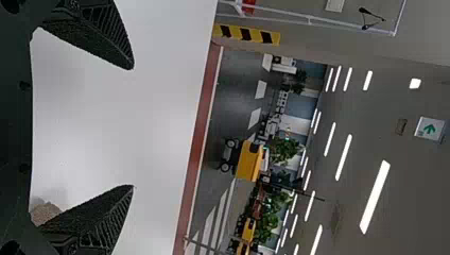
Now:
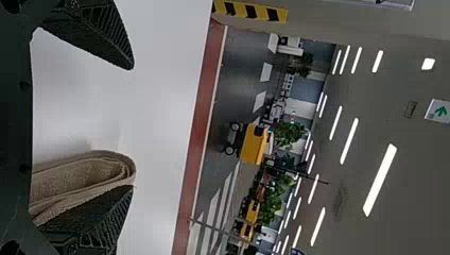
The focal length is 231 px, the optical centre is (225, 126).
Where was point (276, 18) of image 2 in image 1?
[269, 41]
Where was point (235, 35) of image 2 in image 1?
[230, 55]
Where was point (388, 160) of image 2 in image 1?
[382, 177]
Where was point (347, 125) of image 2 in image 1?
[341, 142]
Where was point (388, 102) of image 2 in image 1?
[380, 119]
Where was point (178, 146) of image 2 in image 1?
[179, 166]
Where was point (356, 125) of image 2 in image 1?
[349, 142]
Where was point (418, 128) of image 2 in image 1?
[409, 145]
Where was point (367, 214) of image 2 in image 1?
[364, 231]
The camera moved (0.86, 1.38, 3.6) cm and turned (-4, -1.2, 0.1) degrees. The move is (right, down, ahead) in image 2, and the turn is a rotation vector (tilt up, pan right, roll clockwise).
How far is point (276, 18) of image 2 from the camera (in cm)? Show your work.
Match in image 1: (269, 41)
Lens distortion: small
Corrected for the turn = (269, 41) rotated by (4, 1.2, -0.1) degrees = (275, 22)
Disparity in y = 22 - 18 = 4 px, too small to triangulate
Depth ≈ 189.7 cm
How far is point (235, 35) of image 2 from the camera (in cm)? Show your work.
Match in image 1: (230, 55)
Lens distortion: small
Corrected for the turn = (230, 55) rotated by (4, 1.2, -0.1) degrees = (235, 37)
Disparity in y = 37 - 35 = 2 px, too small to triangulate
Depth ≈ 355.6 cm
